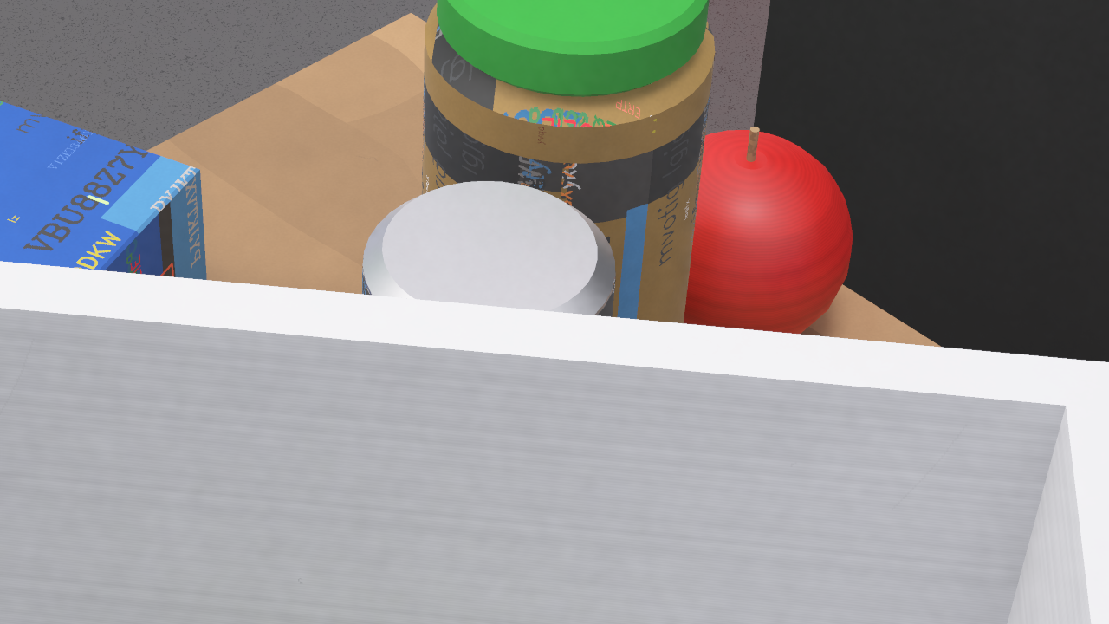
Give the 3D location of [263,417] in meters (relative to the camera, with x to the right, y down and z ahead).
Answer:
(-0.053, 0.019, 0.438)

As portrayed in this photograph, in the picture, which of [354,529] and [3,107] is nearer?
[354,529]

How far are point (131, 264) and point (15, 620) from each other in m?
0.136

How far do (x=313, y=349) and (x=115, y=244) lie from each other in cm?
17.8

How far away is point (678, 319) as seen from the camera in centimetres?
60.3

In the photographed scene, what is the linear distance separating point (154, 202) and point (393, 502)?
17.9 cm

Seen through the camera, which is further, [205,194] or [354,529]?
[205,194]

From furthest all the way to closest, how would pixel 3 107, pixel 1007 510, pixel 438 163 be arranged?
pixel 3 107
pixel 438 163
pixel 1007 510

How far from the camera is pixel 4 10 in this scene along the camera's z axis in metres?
1.974

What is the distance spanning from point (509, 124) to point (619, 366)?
0.129 meters

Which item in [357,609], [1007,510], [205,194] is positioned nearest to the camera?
[1007,510]

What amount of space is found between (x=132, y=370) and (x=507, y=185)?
112mm

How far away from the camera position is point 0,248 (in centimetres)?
58.6

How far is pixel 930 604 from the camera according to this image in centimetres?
45.7

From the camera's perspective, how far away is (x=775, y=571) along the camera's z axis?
0.454 meters

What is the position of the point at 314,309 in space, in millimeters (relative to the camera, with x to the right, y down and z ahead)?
(-43, 0, 428)

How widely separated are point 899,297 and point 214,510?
597mm

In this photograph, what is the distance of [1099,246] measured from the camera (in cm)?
91.8

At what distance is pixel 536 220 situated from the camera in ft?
1.662

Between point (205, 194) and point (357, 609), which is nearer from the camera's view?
point (357, 609)

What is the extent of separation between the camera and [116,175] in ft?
1.999

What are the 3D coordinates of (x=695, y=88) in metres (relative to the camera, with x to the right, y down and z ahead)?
(0.032, -0.051, 0.548)

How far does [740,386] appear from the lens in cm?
42.3
